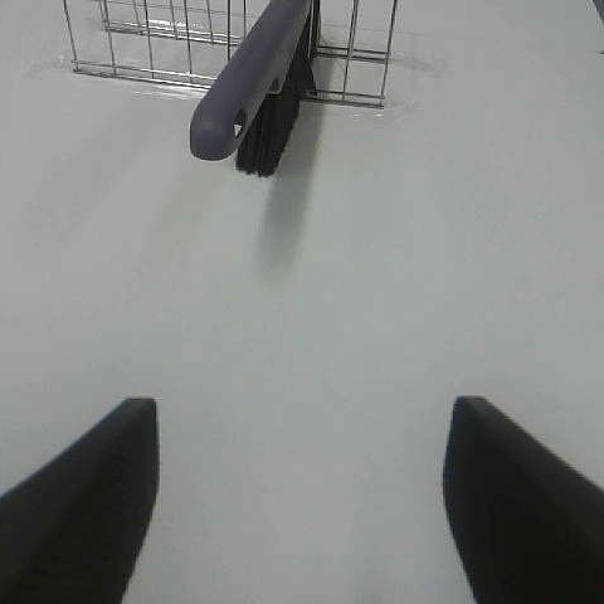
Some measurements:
Along the gripper's forward direction, how far do the fingertips have left to the brush handle at 257,68? Reply in plain English. Answer: That'd be 31.0 centimeters.
How far does the brush handle at 257,68 sit to either side of the jaws? Reply in plain English. Answer: 2.2 centimeters to the left, more or less.
Up or down, going by the wrist camera, to point the end effector at the brush handle at 257,68? Reply in plain English. Answer: Looks like up.
